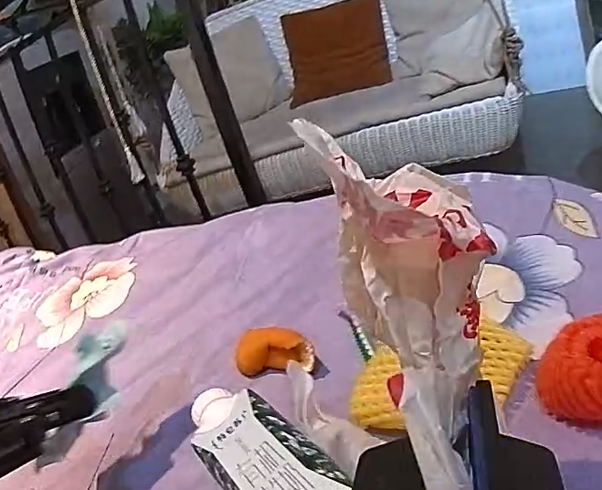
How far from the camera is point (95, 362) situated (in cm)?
48.8

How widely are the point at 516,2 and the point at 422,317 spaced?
2573mm

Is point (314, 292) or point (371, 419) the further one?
point (314, 292)

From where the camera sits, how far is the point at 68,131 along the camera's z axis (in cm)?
172.9

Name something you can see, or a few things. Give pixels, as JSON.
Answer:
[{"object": "crumpled clear plastic bag", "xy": [417, 257]}]

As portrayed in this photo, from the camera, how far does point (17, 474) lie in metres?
0.384

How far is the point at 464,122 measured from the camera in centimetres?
131.3

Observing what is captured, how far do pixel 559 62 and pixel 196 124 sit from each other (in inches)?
63.45

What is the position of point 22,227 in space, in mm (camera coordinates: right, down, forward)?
(-739, -50, 1344)

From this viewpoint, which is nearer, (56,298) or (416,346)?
(416,346)

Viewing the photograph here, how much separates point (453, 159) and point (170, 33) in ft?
5.473

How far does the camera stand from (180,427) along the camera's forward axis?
36.7 cm

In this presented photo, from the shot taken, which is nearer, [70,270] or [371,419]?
[371,419]

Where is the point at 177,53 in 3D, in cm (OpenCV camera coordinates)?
(-47.0, -67.2, 191.8)

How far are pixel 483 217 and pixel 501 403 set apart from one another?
0.187m

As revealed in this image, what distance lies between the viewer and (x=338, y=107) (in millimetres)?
1678

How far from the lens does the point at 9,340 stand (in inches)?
24.54

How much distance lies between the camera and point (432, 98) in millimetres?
1401
